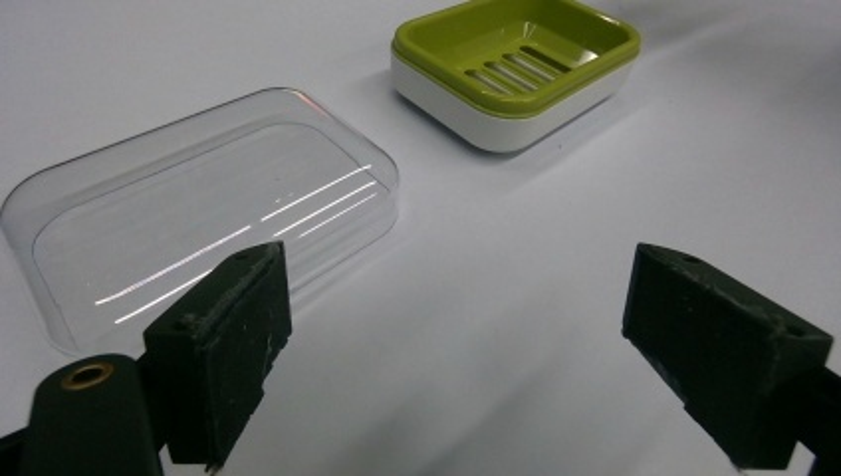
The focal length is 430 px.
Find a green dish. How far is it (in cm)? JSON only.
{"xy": [512, 54], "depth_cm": 27.6}
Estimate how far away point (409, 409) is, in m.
0.15
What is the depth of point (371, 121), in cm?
24.1
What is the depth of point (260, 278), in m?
0.08
